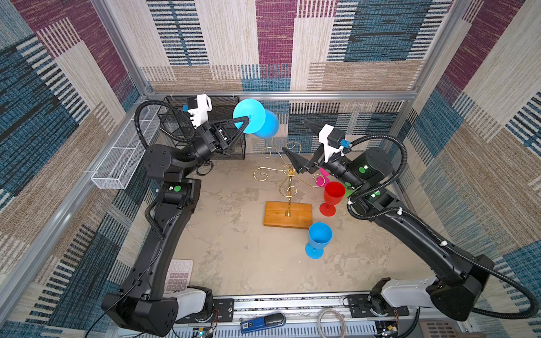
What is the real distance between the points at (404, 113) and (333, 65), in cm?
44.5
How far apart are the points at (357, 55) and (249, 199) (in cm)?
76.8
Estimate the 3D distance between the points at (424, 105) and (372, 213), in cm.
71.7
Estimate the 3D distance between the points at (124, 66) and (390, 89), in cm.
111.5
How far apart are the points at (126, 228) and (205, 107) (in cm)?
64.9
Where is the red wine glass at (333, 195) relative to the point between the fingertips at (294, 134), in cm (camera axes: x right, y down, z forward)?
18.9, 18.4, 30.9
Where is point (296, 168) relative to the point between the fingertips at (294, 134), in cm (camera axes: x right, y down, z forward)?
0.6, 8.7, -0.1
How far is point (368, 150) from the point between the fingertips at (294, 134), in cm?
18.2
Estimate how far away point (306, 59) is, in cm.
85.5
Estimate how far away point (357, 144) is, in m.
0.44
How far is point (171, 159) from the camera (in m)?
0.40
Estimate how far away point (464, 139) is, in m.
0.73
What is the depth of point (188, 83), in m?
0.92
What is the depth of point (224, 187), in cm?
110.0
